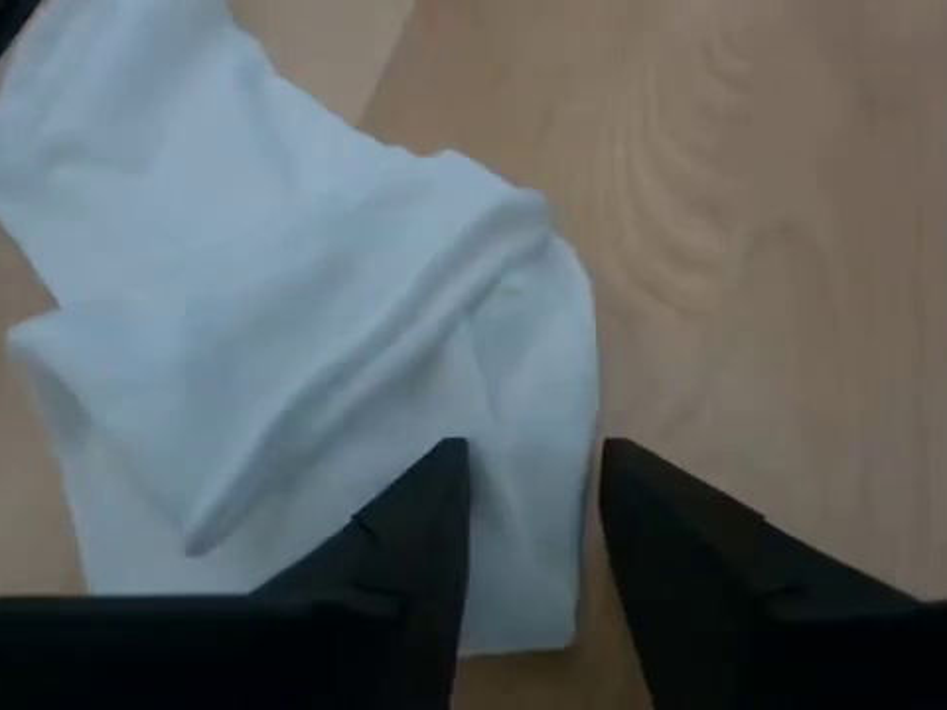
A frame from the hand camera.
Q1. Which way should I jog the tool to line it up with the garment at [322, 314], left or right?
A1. Left

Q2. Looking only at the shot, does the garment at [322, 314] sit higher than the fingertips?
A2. Yes

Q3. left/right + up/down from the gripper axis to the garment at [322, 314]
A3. Left: 38 millimetres, up: 22 millimetres

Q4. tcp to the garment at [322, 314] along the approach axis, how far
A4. Approx. 19 millimetres

